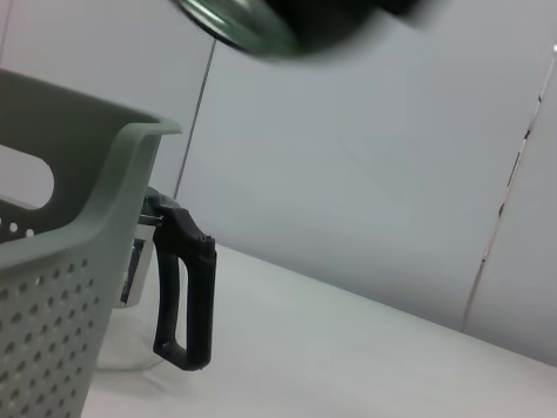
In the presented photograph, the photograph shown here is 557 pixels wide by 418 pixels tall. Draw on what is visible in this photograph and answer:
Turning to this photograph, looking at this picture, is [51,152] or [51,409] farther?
[51,152]

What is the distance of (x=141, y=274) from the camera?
1.673ft

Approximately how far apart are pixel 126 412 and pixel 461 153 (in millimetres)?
516

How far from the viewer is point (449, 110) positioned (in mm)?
815

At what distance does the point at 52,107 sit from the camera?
335 mm

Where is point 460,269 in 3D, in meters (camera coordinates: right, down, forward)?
(0.206, 0.069, 0.831)

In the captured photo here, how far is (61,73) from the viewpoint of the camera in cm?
63.2

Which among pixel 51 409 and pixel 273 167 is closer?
pixel 51 409

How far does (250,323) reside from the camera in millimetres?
654

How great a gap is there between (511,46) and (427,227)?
0.218m

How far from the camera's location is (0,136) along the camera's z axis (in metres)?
0.345

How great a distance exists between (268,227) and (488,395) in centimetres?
33.9

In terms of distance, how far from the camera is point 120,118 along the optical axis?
12.71 inches

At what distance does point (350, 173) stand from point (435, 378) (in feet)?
0.932

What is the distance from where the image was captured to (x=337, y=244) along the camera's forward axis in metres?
0.865

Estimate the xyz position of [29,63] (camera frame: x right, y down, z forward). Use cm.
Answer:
(-20.6, -12.1, 58.7)

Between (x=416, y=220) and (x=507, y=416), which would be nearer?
(x=507, y=416)

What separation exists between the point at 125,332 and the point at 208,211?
0.376m

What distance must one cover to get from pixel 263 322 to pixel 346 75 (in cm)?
32.7

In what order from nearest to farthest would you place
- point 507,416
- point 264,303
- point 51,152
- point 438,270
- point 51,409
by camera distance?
point 51,409, point 51,152, point 507,416, point 264,303, point 438,270

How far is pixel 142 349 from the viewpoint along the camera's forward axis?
522mm

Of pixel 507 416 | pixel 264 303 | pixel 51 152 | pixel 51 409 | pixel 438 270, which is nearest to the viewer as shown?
pixel 51 409

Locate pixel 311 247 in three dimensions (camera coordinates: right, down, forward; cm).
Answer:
(4.1, 4.7, 87.4)
